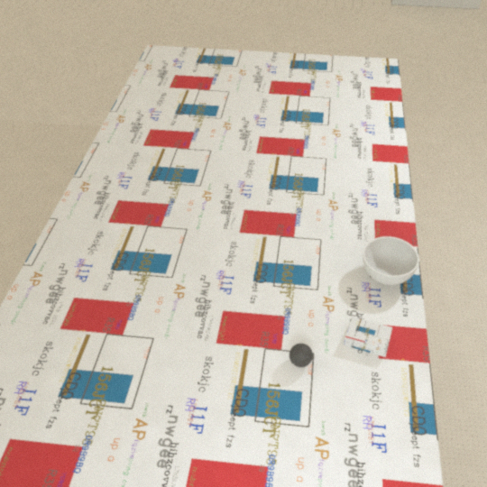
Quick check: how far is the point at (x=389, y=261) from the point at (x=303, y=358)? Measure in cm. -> 32.1
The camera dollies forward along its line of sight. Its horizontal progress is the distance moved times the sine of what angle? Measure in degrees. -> 45
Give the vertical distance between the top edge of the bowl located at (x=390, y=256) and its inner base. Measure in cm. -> 5.3
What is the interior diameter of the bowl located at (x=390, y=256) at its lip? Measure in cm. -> 10.5
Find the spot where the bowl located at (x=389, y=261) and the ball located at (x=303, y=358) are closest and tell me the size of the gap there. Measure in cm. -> 20.7
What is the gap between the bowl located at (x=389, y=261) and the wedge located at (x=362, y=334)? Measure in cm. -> 8.4
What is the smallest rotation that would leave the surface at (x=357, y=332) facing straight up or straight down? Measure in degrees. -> 20
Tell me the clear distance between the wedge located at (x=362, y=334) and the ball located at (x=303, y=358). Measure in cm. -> 6.8
